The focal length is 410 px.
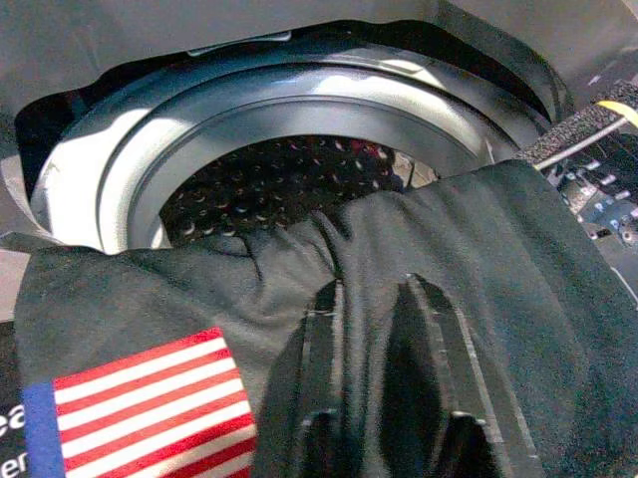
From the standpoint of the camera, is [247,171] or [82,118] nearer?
[82,118]

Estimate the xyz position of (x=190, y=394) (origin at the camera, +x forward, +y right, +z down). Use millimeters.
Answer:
(100, -33, 39)

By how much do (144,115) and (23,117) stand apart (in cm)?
9.9

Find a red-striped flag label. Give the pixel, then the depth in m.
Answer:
(150, 398), 0.098 m

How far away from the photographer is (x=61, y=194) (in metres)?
0.293

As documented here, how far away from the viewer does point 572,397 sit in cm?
11.1

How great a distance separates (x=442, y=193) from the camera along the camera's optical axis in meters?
0.145

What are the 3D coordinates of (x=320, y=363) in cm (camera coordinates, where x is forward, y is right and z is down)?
(7.9, 0.0, 2.4)

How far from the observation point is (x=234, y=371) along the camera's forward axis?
0.344ft

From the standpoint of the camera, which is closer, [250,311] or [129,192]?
[250,311]

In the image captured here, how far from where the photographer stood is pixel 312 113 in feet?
1.564

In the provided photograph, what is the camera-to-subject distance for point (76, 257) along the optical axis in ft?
0.398

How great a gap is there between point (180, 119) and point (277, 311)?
0.345 metres

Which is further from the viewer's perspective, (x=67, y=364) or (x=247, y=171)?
(x=247, y=171)

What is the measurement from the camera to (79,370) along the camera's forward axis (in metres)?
0.098

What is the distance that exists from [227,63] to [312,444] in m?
0.409

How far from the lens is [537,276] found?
0.129 meters

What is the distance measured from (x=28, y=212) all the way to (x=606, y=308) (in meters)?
0.269
